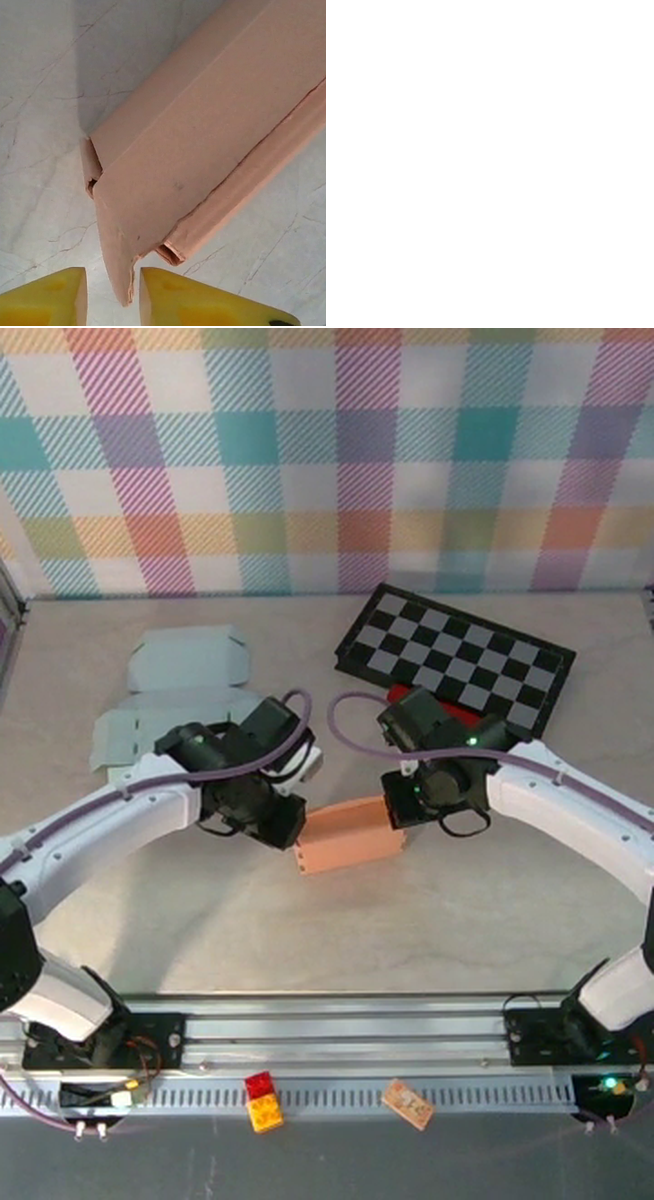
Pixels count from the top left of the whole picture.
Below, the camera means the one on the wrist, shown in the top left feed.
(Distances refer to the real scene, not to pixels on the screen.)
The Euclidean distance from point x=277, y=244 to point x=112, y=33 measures 6.8 inches.
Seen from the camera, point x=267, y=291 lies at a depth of 9.9 inches.
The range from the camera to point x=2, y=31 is 7.1 inches.
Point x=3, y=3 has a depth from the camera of 7.0 inches.
